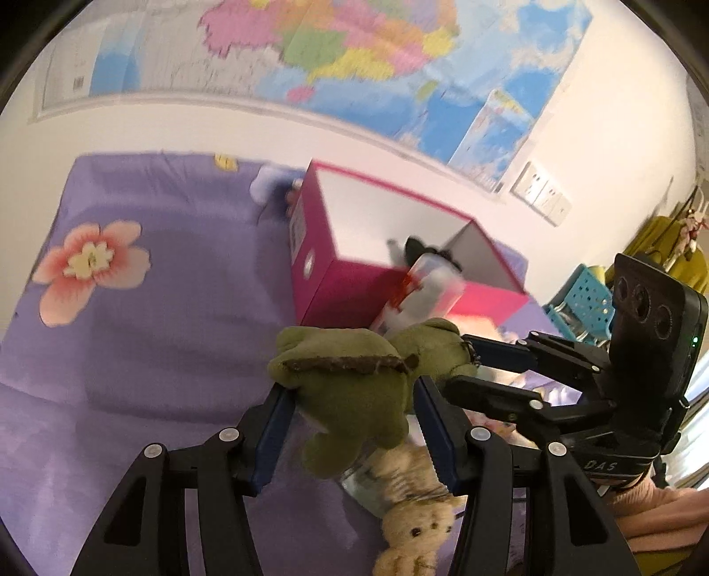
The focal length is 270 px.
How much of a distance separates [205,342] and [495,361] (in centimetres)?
22.0

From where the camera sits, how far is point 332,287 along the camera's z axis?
0.211 metres

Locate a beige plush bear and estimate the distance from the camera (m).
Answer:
(416, 527), 0.129 m

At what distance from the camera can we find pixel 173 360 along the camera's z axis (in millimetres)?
175

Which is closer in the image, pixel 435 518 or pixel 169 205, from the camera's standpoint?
pixel 435 518

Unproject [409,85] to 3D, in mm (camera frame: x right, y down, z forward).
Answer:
(80, -334, 294)

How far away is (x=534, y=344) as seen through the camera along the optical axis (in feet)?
0.528

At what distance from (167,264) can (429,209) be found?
35.2 cm

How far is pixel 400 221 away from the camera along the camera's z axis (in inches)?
15.09

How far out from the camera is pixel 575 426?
0.094m

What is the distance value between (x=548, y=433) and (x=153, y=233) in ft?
1.285

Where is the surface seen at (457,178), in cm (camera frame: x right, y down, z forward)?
(19.0, -24.8, 43.8)

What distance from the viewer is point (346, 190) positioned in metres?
0.323

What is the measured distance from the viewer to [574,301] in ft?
2.551

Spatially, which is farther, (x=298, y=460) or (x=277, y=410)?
(x=298, y=460)

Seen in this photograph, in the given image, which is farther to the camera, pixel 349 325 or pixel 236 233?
pixel 236 233

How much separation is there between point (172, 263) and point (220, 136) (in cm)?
21.1

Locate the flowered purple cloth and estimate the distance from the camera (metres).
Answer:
(155, 332), 0.180 metres

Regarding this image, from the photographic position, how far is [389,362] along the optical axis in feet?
0.373

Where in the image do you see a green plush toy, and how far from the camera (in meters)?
(355, 390), 0.106 meters
